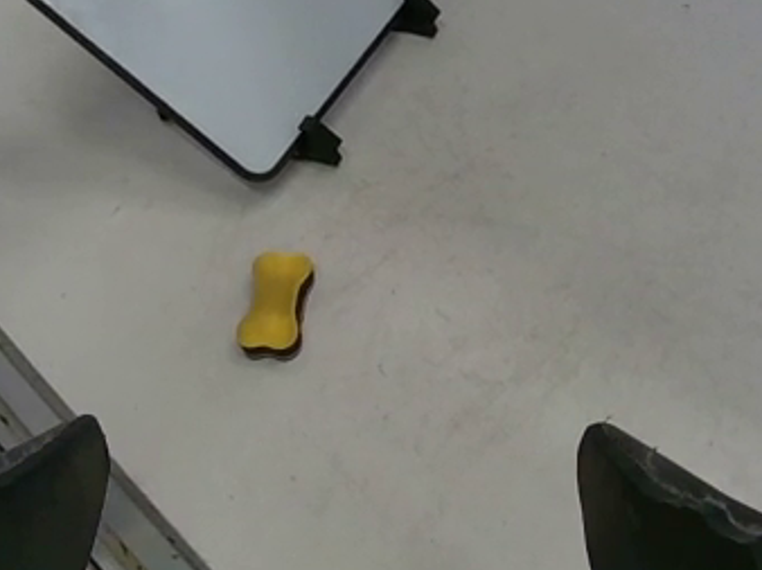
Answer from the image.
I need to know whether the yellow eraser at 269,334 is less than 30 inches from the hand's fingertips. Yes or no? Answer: Yes.
